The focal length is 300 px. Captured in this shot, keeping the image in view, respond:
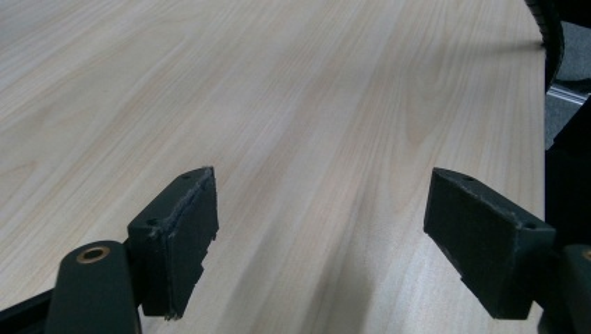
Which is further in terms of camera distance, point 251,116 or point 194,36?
point 194,36

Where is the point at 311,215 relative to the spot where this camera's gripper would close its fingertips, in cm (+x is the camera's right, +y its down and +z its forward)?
(-0.2, 1.5, 2.9)

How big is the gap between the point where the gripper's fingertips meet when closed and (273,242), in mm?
39

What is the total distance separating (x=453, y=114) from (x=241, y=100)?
12.6 centimetres

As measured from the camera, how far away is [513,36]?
0.731 feet

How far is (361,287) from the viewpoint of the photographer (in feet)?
0.416

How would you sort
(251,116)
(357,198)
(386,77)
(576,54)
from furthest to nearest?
(576,54)
(386,77)
(251,116)
(357,198)

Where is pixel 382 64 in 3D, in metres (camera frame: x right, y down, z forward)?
(0.057, -0.068, 0.199)

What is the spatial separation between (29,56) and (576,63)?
60.45 inches

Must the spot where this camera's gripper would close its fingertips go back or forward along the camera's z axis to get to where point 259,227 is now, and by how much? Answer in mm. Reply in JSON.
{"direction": "forward", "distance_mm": 24}

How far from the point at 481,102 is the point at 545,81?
8.0 centimetres

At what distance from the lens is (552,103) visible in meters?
0.987

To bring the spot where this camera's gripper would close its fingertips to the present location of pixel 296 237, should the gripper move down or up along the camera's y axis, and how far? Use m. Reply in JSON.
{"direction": "down", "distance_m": 0.024}

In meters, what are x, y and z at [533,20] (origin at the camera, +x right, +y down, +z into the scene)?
(0.186, -0.116, 0.236)

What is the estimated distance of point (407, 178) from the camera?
15.5 cm

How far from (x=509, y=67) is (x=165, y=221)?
0.237 m

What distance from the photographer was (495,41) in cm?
21.9

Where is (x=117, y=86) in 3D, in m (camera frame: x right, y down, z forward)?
(-0.104, -0.047, 0.176)

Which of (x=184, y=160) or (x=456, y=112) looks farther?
(x=456, y=112)

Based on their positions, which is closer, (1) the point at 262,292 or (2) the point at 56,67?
(1) the point at 262,292

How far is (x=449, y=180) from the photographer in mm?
87

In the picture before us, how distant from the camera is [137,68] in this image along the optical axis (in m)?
0.185

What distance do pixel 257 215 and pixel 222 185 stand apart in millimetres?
23

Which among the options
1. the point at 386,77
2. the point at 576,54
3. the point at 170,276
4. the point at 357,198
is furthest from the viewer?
the point at 576,54

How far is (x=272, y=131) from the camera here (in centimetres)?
16.6

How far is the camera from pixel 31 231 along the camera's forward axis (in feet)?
0.429

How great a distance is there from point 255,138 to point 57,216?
3.85 inches
